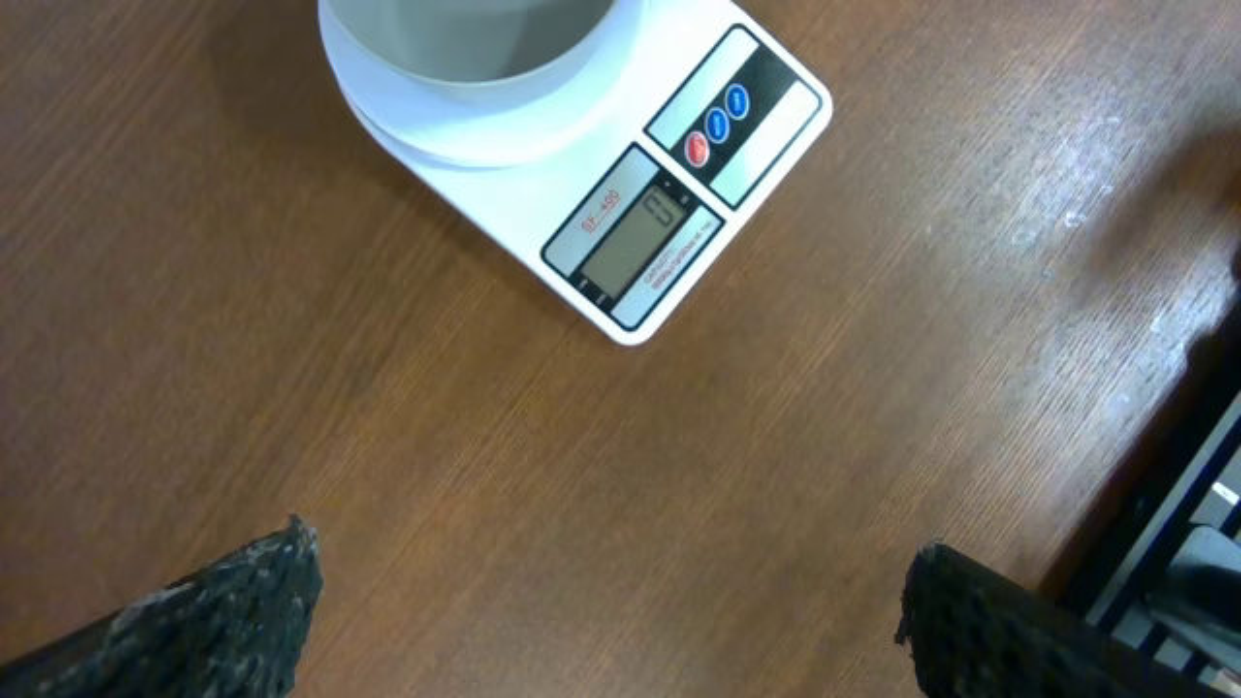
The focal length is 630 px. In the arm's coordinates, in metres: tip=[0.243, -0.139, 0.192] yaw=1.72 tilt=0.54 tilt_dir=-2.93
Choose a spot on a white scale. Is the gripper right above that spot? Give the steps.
White scale: pixel (644, 156)
Spot straight below the gripper: (632, 455)
Gap right in the image ≈ 0.003 m
Gap up in the image ≈ 0.136 m
Image right, in the arm's axes = (cos(yaw), sin(yaw)) = (cos(1.72), sin(1.72)) = (-0.149, 0.989)
Image up, in the arm's axes = (-sin(yaw), cos(yaw)) = (-0.989, -0.149)
Move = gap right × image right + gap up × image up = 0.003 × (-0.149, 0.989) + 0.136 × (-0.989, -0.149) = (-0.135, -0.017) m
Goal = tip + move = (0.243, -0.139) + (-0.135, -0.017) = (0.108, -0.156) m
Length of the move = √((-0.135)² + (-0.017)²) = 0.136 m
Lined up (within 0.02 m)? 0.136 ≥ 0.02, so no
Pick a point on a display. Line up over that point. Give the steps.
Display: pixel (652, 220)
Spot straight below the gripper: (632, 455)
Gap right in the image ≈ 0.007 m
Gap up in the image ≈ 0.108 m
Image right, in the arm's axes = (cos(yaw), sin(yaw)) = (cos(1.72), sin(1.72)) = (-0.149, 0.989)
Image up, in the arm's axes = (-sin(yaw), cos(yaw)) = (-0.989, -0.149)
Move = gap right × image right + gap up × image up = 0.007 × (-0.149, 0.989) + 0.108 × (-0.989, -0.149) = (-0.108, -0.009) m
Goal = tip + move = (0.243, -0.139) + (-0.108, -0.009) = (0.135, -0.148) m
Length of the move = √((-0.108)² + (-0.009)²) = 0.108 m
Already lined up (within 0.02 m)? 0.108 ≥ 0.02, so no
